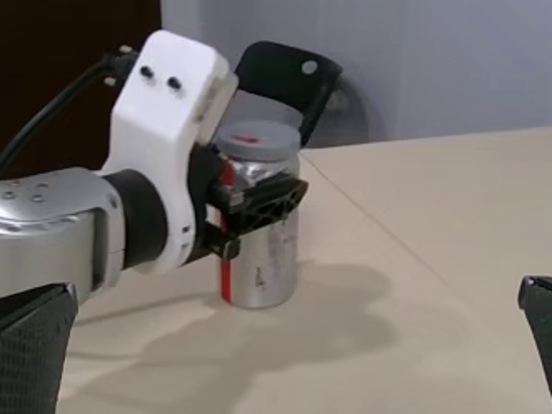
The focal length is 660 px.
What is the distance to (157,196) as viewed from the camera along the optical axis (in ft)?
1.007

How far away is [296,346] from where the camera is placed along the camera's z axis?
379mm

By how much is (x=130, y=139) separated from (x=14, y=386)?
0.244 metres

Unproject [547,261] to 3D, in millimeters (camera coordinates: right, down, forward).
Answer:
(200, 40, 488)

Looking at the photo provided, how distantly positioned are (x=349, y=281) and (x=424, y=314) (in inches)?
2.32

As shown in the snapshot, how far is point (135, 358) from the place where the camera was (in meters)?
0.363

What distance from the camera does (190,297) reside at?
424 mm

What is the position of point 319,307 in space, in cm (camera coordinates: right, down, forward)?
(2.7, 6.5, 41.9)

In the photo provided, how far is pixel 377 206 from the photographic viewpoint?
575 millimetres

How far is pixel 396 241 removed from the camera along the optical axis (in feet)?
1.681

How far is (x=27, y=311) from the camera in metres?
0.084

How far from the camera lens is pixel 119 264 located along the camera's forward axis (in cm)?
29.5

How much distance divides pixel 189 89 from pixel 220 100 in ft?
0.063

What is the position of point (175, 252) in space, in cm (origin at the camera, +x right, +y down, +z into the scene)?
(-4.9, 2.3, 31.9)

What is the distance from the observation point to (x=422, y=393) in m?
0.343

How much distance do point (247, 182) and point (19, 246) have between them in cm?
13.6
